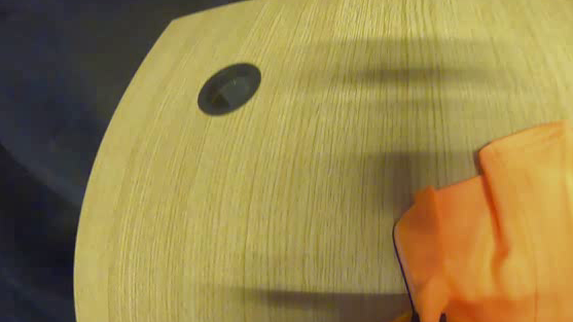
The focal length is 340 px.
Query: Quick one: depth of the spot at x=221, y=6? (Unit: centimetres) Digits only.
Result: 36.6
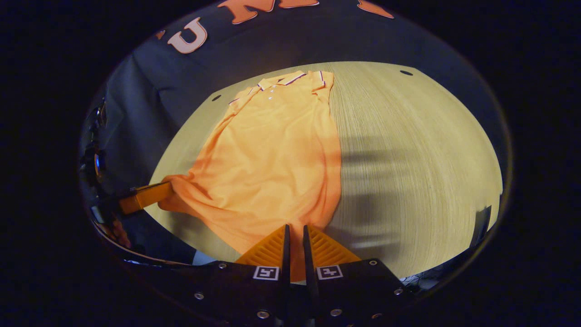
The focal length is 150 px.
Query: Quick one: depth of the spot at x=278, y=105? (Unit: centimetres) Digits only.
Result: 30.9
